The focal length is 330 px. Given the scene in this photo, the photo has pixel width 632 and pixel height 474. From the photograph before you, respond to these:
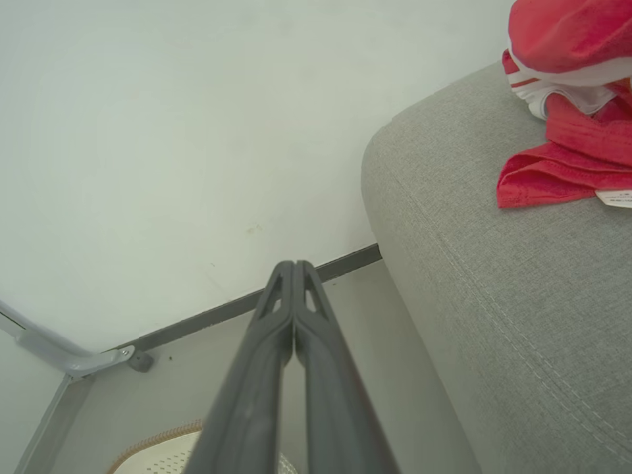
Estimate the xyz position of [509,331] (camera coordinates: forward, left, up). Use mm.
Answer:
(209, -128, -62)

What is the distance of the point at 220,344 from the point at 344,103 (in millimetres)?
593

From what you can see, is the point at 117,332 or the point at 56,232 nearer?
the point at 56,232

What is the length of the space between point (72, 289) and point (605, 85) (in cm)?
93.9

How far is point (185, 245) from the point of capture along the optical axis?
67.9cm

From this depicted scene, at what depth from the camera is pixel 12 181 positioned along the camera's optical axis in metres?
0.567

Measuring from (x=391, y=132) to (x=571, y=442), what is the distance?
0.390 meters

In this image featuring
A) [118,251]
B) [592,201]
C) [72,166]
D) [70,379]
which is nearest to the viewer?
[592,201]

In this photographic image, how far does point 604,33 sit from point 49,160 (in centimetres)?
73.0

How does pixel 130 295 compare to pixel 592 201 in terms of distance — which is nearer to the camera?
pixel 592 201

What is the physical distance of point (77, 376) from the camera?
79.9 cm

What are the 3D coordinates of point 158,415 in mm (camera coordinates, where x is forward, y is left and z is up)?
(673, 349, -396)

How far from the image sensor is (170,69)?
1.632 feet

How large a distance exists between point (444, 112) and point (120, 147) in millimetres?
514

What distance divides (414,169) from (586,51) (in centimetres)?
18.8

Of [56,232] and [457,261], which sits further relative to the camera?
[56,232]

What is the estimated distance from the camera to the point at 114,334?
0.813 meters

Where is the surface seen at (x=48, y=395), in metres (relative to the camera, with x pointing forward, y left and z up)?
(0.734, 0.663, -0.390)

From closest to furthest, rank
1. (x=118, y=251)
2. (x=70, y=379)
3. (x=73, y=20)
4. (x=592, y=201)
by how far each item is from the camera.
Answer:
(x=592, y=201) < (x=73, y=20) < (x=118, y=251) < (x=70, y=379)

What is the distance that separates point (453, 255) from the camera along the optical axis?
27.1cm

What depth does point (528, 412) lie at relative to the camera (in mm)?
187

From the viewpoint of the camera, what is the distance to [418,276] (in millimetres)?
324

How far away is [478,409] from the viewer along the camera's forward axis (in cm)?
23.7
